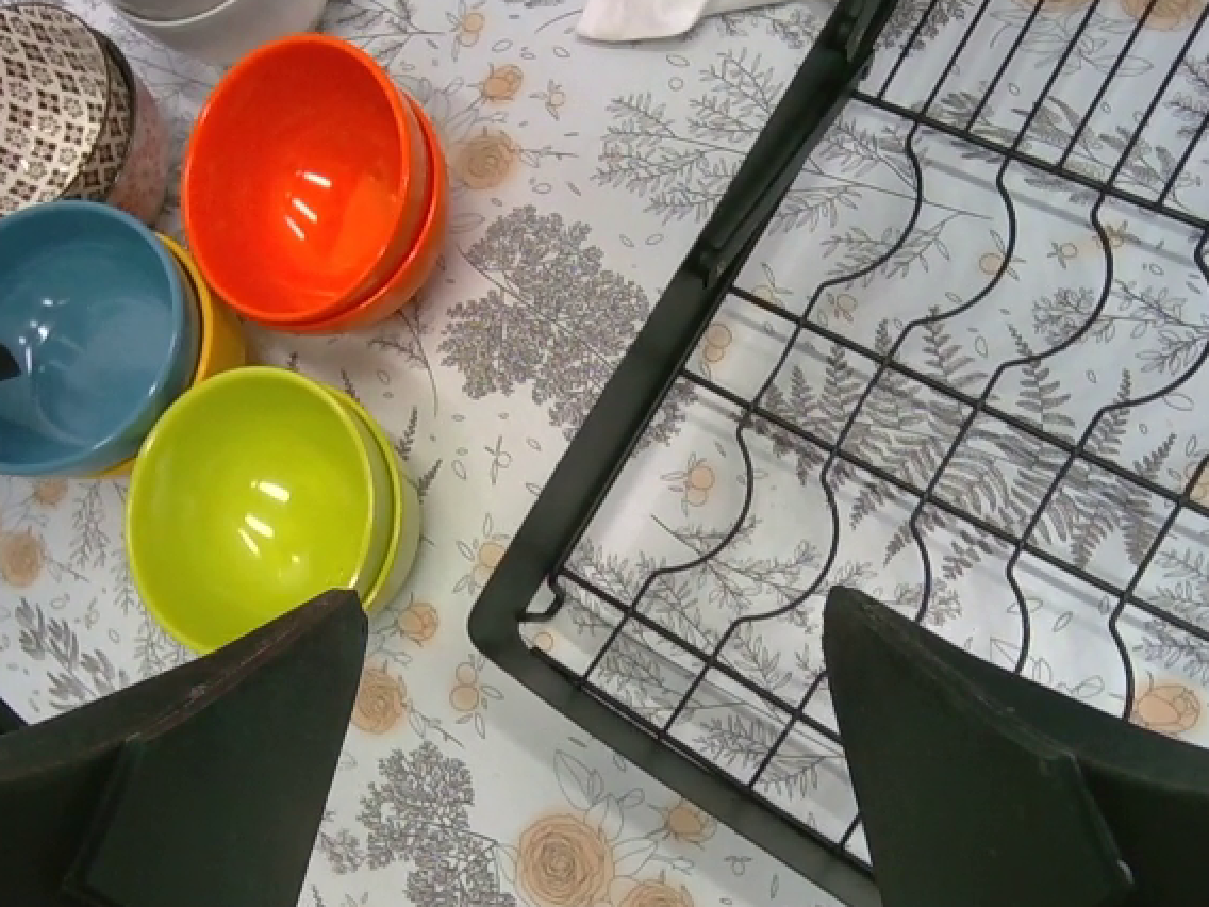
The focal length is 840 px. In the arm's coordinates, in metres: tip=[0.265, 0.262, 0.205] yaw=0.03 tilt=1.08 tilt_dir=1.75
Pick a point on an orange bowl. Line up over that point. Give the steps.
Orange bowl: at (307, 156)
Spot straight below the gripper: (718, 634)
Gap right in the picture ≈ -0.167 m
Gap up in the picture ≈ 0.201 m
Picture right, in the arm's axes = (cos(yaw), sin(yaw)) = (cos(0.03), sin(0.03)) = (1.000, 0.030)
Picture up, in the arm's axes = (-sin(yaw), cos(yaw)) = (-0.030, 1.000)
Move = gap right · picture right + gap up · picture up = -0.167 · (1.000, 0.030) + 0.201 · (-0.030, 1.000) = (-0.173, 0.196) m
New position = tip + move = (0.265, 0.262) + (-0.173, 0.196) = (0.092, 0.458) m
Distance to move = √((-0.173)² + 0.196²) = 0.261 m
Lined up before the move (within 0.02 m)? 0.261 ≥ 0.02, so no
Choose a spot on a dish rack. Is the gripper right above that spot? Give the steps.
Dish rack: at (950, 365)
Spot straight below the gripper: (718, 634)
Gap right in the picture ≈ 0.089 m
Gap up in the picture ≈ 0.101 m
Picture right, in the arm's axes = (cos(yaw), sin(yaw)) = (cos(0.03), sin(0.03)) = (1.000, 0.030)
Picture up, in the arm's axes = (-sin(yaw), cos(yaw)) = (-0.030, 1.000)
Move = gap right · picture right + gap up · picture up = 0.089 · (1.000, 0.030) + 0.101 · (-0.030, 1.000) = (0.086, 0.104) m
New position = tip + move = (0.265, 0.262) + (0.086, 0.104) = (0.351, 0.366) m
Distance to move = √(0.086² + 0.104²) = 0.135 m
Lined up (within 0.02 m)? 0.135 ≥ 0.02, so no
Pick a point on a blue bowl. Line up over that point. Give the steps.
Blue bowl: at (67, 279)
Spot straight below the gripper: (718, 634)
Gap right in the picture ≈ -0.278 m
Gap up in the picture ≈ 0.153 m
Picture right, in the arm's axes = (cos(yaw), sin(yaw)) = (cos(0.03), sin(0.03)) = (1.000, 0.030)
Picture up, in the arm's axes = (-sin(yaw), cos(yaw)) = (-0.030, 1.000)
Move = gap right · picture right + gap up · picture up = -0.278 · (1.000, 0.030) + 0.153 · (-0.030, 1.000) = (-0.283, 0.145) m
New position = tip + move = (0.265, 0.262) + (-0.283, 0.145) = (-0.018, 0.407) m
Distance to move = √((-0.283)² + 0.145²) = 0.318 m
Lined up before the move (within 0.02 m)? 0.318 ≥ 0.02, so no
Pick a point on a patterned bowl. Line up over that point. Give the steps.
Patterned bowl: at (13, 88)
Spot straight below the gripper: (718, 634)
Gap right in the picture ≈ -0.330 m
Gap up in the picture ≈ 0.261 m
Picture right, in the arm's axes = (cos(yaw), sin(yaw)) = (cos(0.03), sin(0.03)) = (1.000, 0.030)
Picture up, in the arm's axes = (-sin(yaw), cos(yaw)) = (-0.030, 1.000)
Move = gap right · picture right + gap up · picture up = -0.330 · (1.000, 0.030) + 0.261 · (-0.030, 1.000) = (-0.338, 0.251) m
New position = tip + move = (0.265, 0.262) + (-0.338, 0.251) = (-0.073, 0.513) m
Distance to move = √((-0.338)² + 0.251²) = 0.421 m
Lined up before the move (within 0.02 m)? 0.421 ≥ 0.02, so no
